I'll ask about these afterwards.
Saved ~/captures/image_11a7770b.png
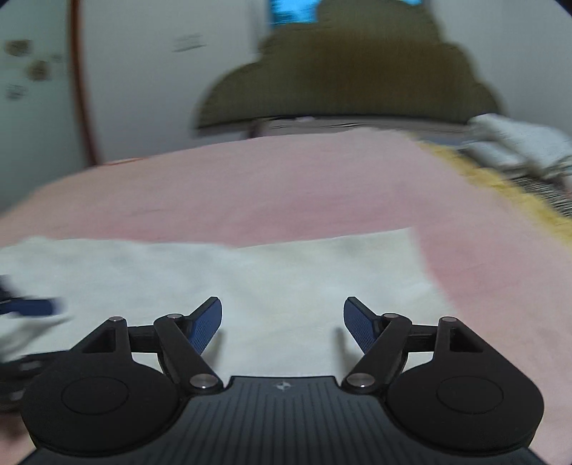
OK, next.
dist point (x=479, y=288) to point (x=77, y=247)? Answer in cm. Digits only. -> 43.5
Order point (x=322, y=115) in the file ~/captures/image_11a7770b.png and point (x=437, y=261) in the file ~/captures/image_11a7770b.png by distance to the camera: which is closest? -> point (x=437, y=261) in the file ~/captures/image_11a7770b.png
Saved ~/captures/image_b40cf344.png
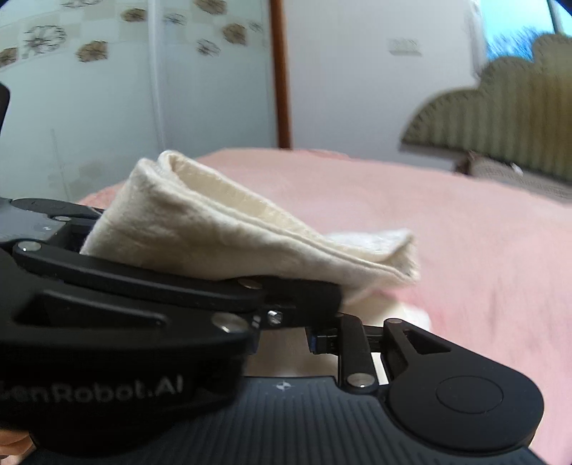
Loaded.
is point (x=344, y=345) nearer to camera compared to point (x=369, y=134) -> yes
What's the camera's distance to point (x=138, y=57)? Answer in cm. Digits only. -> 77.3
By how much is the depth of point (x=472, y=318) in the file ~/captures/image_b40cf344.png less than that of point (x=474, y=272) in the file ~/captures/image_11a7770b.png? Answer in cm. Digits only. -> 3.1
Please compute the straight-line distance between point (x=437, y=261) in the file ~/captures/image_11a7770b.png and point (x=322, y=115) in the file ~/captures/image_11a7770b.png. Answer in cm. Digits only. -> 120.6
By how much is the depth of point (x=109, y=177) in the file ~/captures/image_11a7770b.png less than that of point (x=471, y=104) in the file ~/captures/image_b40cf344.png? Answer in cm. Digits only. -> 32.3
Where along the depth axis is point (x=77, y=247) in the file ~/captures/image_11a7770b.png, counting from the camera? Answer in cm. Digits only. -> 26.2
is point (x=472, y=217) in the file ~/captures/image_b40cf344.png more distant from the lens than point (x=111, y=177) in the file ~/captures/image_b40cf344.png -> no
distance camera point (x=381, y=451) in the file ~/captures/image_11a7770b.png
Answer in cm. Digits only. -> 3.6
